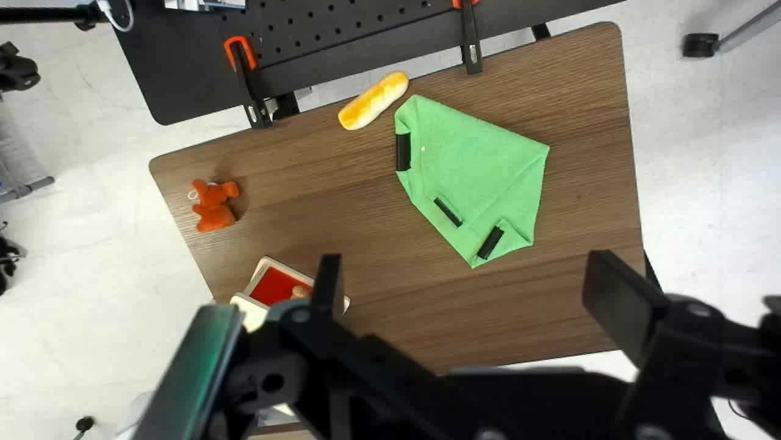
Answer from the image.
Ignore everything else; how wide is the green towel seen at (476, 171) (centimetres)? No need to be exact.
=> Approximately 19 centimetres.
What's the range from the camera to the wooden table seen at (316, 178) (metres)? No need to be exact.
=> Approximately 0.62 metres.
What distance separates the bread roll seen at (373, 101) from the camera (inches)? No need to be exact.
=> Approximately 22 inches.
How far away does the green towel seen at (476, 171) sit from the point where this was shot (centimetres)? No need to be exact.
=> Approximately 57 centimetres.
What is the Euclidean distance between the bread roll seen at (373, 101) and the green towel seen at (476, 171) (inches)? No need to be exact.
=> Approximately 6 inches.
